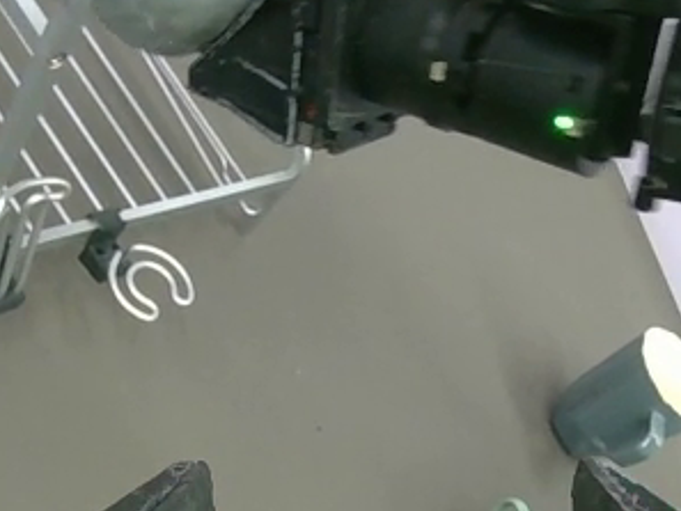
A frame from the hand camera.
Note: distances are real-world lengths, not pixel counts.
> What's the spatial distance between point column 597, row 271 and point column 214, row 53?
620 millimeters
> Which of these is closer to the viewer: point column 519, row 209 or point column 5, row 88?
Point column 5, row 88
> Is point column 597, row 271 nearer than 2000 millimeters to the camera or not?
Yes
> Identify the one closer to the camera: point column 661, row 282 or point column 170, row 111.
Point column 170, row 111
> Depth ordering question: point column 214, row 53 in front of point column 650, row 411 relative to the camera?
Yes
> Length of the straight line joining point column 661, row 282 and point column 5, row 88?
735 millimeters
